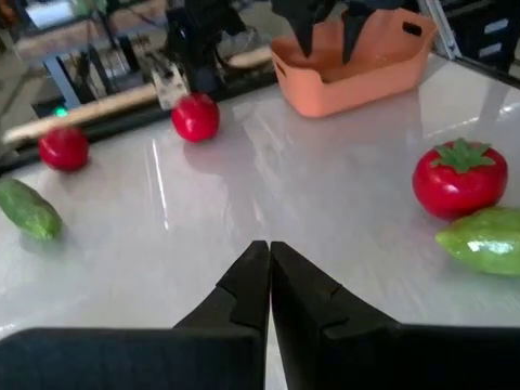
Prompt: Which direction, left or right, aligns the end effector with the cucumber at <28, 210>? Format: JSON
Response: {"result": "left"}

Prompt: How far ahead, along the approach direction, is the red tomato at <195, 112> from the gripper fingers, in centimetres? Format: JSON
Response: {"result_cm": 38.7}

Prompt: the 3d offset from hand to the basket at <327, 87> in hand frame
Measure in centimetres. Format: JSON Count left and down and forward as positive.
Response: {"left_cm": -9.8, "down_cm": -3.6, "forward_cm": 35.9}

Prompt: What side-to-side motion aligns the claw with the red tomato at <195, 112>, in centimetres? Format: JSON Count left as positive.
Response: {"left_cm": 7.1}

